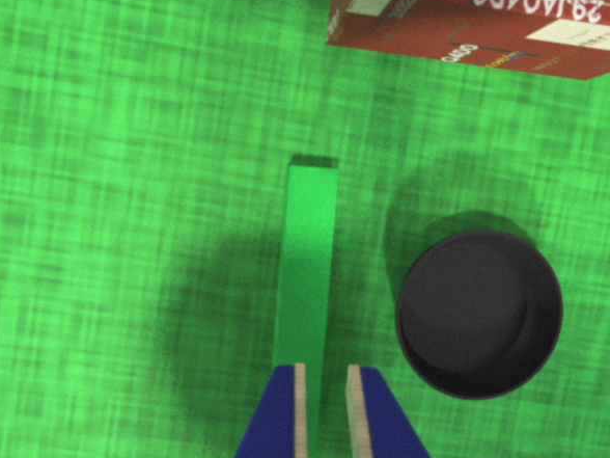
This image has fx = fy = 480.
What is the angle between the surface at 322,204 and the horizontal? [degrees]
0
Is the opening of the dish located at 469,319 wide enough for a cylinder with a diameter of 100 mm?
No
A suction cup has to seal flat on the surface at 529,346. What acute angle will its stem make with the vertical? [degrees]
65
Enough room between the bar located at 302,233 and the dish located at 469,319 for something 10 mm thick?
Yes
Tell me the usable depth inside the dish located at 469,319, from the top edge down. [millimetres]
11
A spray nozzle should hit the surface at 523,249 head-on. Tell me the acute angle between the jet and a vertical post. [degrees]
74
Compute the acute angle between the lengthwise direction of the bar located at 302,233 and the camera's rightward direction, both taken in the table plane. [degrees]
86
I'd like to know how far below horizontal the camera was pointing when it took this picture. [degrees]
81
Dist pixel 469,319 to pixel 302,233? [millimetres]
64
